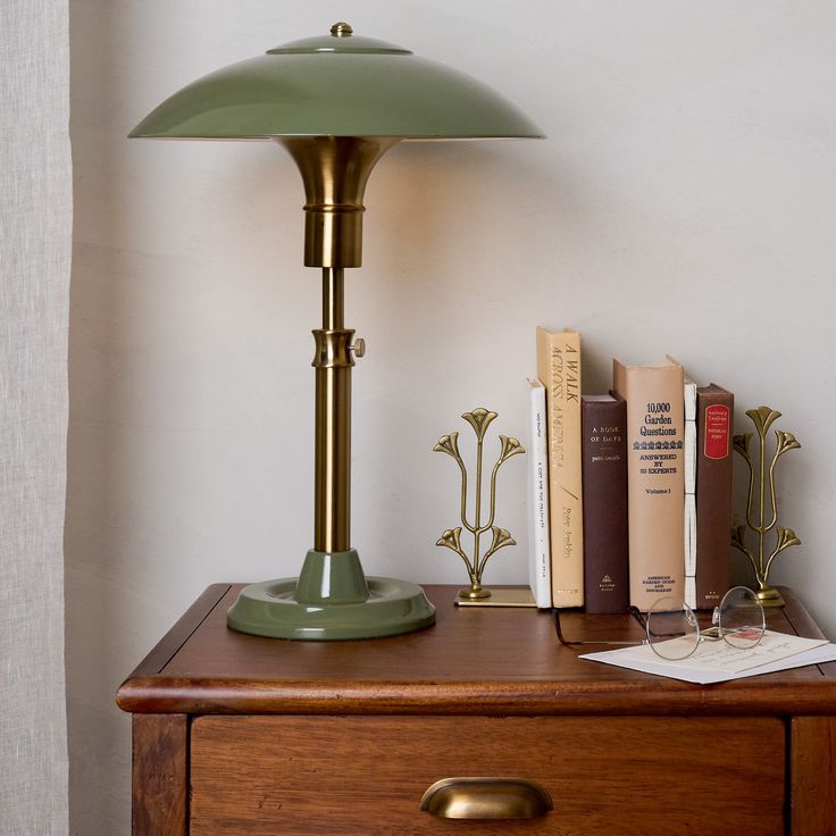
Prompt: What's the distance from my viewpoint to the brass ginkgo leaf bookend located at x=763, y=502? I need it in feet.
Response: 5.3 ft

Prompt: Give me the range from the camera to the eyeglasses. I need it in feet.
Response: 4.8 ft

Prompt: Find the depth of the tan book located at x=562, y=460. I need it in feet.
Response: 5.0 ft

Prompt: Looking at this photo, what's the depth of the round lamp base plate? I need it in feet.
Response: 4.8 ft

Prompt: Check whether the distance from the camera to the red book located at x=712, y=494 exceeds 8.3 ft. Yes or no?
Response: No

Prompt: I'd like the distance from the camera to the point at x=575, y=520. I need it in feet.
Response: 5.0 ft

